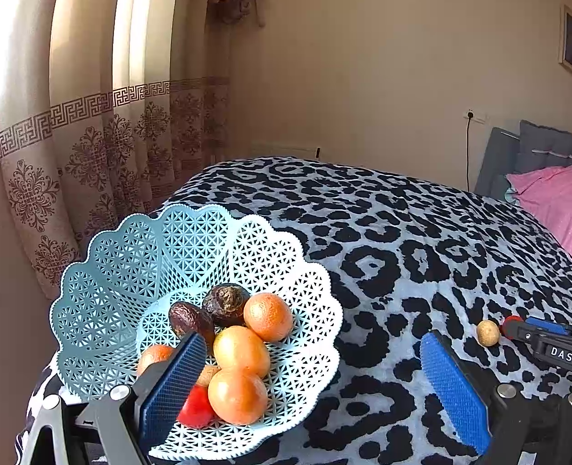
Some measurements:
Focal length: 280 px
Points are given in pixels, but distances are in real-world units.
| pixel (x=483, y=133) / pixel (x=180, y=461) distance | 206.4 cm |
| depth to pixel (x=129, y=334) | 19.7 cm |
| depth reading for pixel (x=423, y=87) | 138.1 cm |
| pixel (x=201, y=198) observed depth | 38.5 cm |
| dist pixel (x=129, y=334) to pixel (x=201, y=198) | 22.9 cm |
